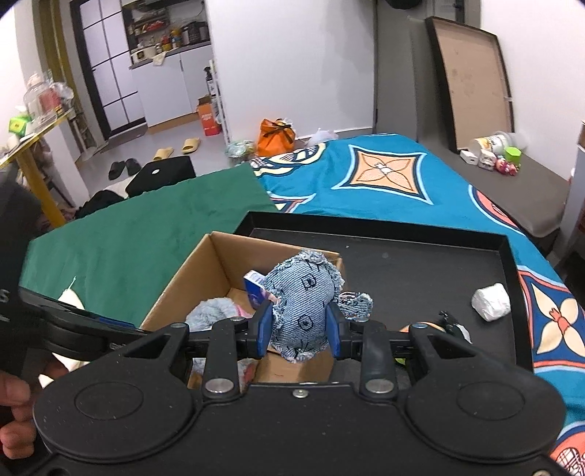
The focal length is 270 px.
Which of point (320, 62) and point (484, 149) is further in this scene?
point (320, 62)

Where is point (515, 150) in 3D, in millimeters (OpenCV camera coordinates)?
(620, -260, 576)

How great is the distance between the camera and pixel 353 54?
130.7cm

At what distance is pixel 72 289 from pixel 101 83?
3.09 meters

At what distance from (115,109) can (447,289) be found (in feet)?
11.39

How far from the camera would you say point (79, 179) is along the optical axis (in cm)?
140.9

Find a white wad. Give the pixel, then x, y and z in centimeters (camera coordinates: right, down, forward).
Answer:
[490, 297], at (23.0, 6.9, 26.8)

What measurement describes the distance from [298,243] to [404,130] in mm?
1297

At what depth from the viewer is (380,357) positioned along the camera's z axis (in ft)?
0.23

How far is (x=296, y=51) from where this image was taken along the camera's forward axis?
124.1 cm

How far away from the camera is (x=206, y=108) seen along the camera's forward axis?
183.7cm

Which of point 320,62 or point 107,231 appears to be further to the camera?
point 320,62

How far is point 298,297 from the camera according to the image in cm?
13.0

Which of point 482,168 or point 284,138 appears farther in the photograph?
point 284,138

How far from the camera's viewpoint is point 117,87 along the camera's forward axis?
7.177 feet

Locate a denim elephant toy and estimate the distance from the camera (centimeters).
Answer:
[302, 297], 13.0 centimeters

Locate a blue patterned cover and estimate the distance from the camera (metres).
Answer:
(384, 171), 0.536 metres

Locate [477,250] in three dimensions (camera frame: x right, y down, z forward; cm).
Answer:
(26.7, 1.6, 35.1)

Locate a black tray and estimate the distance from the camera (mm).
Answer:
[402,271], 349 mm

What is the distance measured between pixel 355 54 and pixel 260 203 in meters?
1.36

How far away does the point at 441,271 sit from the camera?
1.111ft
